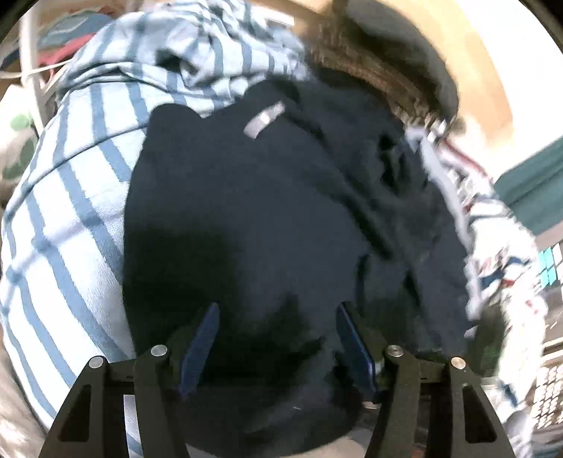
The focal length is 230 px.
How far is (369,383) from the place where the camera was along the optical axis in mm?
61

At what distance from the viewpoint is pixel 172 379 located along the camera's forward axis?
2.14 inches

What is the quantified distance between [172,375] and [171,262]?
0.282ft

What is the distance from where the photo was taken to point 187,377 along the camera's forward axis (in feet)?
0.198

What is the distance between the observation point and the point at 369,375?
0.062m

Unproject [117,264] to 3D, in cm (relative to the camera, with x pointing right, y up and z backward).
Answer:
(-10.9, -2.2, -12.1)

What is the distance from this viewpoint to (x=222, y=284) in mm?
137

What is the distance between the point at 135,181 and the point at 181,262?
2.87 inches

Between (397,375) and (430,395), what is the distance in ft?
0.073

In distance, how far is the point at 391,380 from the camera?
5.7 cm

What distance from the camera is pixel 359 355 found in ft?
0.243

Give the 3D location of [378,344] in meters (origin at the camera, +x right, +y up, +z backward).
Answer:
(0.037, -0.043, -0.073)

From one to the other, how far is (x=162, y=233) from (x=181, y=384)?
0.341 feet

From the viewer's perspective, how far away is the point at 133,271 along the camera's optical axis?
121mm

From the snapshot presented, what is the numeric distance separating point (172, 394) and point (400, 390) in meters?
0.070

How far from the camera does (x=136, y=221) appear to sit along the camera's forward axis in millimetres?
132

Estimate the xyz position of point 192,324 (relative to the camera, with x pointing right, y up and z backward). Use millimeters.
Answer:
(-36, -38, -82)
